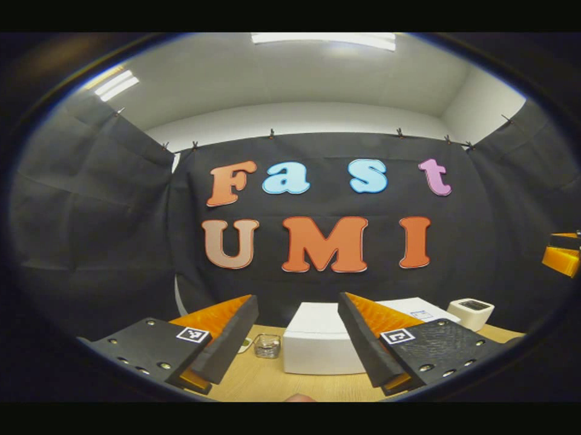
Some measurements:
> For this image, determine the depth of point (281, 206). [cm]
89.5 centimetres.
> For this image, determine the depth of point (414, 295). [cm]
70.5 centimetres.
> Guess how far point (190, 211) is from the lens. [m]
1.034 metres.
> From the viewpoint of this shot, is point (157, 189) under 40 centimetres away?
No.
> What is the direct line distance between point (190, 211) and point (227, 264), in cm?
43.8 centimetres.
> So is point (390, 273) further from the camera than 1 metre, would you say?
No.
